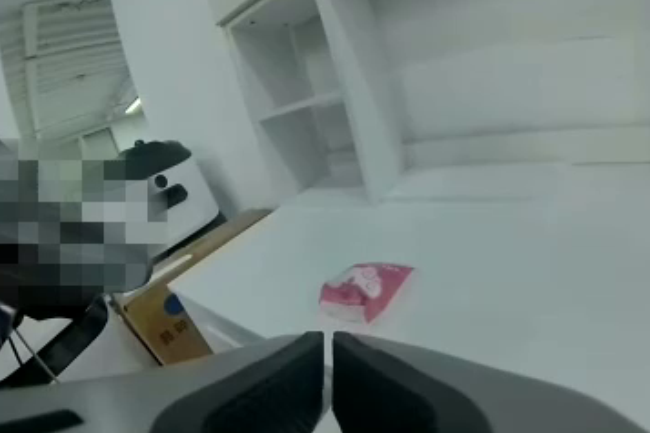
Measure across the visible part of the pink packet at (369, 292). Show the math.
True size ≈ 9.5 cm
Opposite edges: (319, 292), (397, 292)
Size in the image = 397 − 319 = 78 px
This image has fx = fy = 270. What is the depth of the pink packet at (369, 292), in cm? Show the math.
Distance from the camera = focal length × true size / size in the image = 270 × 9.5 / 78 = 32.9 cm
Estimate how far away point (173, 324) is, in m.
0.737
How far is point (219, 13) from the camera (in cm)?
57.2
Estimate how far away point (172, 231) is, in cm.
100.5
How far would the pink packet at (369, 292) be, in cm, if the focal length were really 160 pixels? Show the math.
Distance from the camera = focal length × true size / size in the image = 160 × 9.5 / 78 = 19.5 cm
